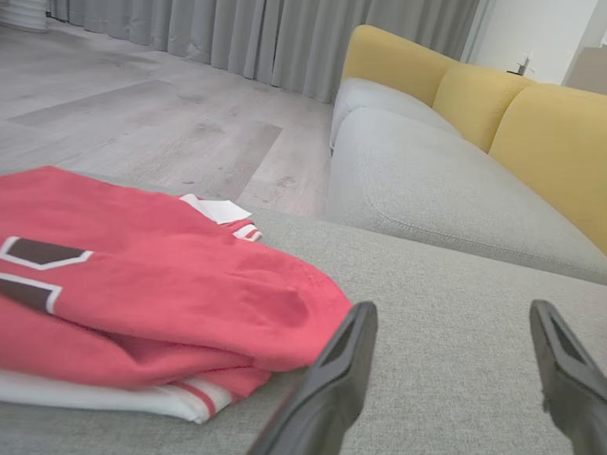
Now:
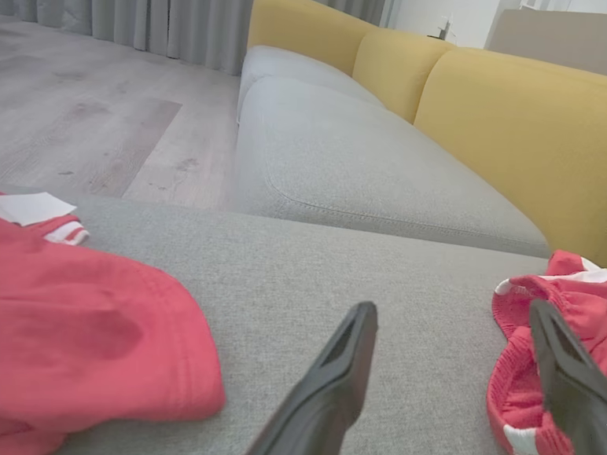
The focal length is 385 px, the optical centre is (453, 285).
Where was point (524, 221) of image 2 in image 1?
[595, 251]
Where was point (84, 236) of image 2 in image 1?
[258, 235]
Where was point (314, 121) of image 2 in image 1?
[405, 149]
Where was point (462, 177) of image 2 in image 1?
[536, 206]
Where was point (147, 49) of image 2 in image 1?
[254, 77]
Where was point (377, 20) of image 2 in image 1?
[458, 55]
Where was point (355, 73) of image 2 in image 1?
[436, 105]
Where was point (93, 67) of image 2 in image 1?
[211, 93]
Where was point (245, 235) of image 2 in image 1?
[363, 245]
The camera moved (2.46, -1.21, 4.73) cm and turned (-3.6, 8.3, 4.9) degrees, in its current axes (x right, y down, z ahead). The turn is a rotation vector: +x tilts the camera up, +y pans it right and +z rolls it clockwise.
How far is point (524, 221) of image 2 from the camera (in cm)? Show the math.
Match in image 1: (595, 251)
Lens distortion: small
Without the rotation = (595, 251) rotated by (3.6, -8.3, -4.9) degrees = (531, 219)
Parallax in x = 531 - 524 = 7 px, too small to triangulate
Estimated depth ≈ 81.1 cm
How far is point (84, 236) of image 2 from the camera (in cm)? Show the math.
Match in image 1: (258, 235)
Lens distortion: too large to triangulate
Estimated depth ≈ 21.6 cm
